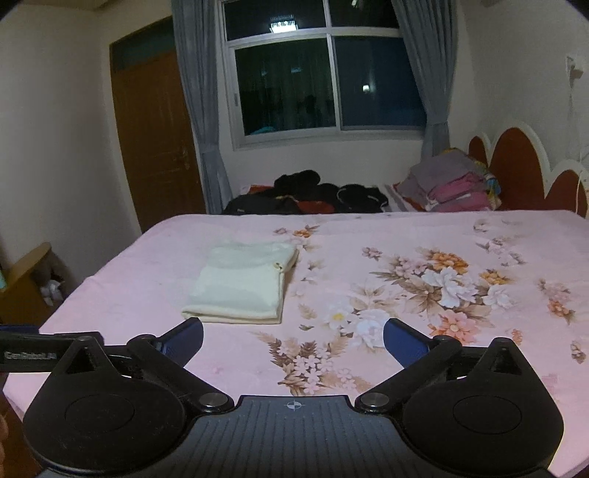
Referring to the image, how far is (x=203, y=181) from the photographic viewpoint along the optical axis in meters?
2.158

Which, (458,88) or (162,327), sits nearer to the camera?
(162,327)

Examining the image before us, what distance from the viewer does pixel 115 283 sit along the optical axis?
575 mm

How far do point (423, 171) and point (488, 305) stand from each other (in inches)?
64.30

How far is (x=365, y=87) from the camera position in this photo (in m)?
1.889

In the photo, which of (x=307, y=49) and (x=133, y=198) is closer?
(x=307, y=49)

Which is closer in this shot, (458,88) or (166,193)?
(458,88)

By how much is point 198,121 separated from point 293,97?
2.631 feet

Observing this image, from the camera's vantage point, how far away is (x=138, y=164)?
2.268m

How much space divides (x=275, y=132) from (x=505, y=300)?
6.956 feet

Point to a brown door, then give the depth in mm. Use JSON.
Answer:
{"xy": [155, 140], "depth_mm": 2146}

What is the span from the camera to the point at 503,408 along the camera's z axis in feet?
0.140

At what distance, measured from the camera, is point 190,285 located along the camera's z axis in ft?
1.874

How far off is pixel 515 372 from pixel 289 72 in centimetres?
238.8

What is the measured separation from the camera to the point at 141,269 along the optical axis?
2.080ft

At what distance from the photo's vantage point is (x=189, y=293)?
0.542m

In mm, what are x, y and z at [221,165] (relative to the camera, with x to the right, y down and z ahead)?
(-608, -743, 2153)

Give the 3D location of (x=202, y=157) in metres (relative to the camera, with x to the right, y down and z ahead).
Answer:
(-0.752, -0.798, 2.070)

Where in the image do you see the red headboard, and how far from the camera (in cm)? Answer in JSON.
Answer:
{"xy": [515, 169], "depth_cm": 126.3}
